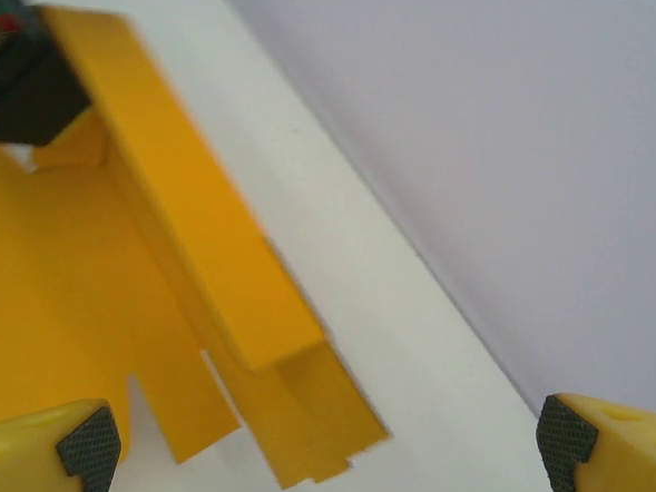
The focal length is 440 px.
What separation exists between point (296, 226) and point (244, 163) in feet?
0.263

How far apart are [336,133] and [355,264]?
19.4 cm

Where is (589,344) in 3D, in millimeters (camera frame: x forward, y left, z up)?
(454, -276, -104)

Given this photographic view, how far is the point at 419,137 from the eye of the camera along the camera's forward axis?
19.49 inches

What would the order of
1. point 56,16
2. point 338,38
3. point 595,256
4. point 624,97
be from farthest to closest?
1. point 338,38
2. point 595,256
3. point 624,97
4. point 56,16

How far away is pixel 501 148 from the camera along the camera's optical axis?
0.446 meters

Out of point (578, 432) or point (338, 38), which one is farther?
point (338, 38)

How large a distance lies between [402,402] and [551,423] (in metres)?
0.318

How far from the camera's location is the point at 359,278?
1.438 ft

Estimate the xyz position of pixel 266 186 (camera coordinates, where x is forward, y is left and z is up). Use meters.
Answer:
(0.426, 0.060, 0.058)

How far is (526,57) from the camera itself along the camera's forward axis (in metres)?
0.405

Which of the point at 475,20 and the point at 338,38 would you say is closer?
the point at 475,20

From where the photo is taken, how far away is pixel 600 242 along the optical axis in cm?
41.9

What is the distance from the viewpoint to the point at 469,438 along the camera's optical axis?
41.7 centimetres

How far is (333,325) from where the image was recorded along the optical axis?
387 millimetres

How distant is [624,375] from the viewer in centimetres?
44.4

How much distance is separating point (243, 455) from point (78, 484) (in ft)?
0.731

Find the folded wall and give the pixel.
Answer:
(192, 210)
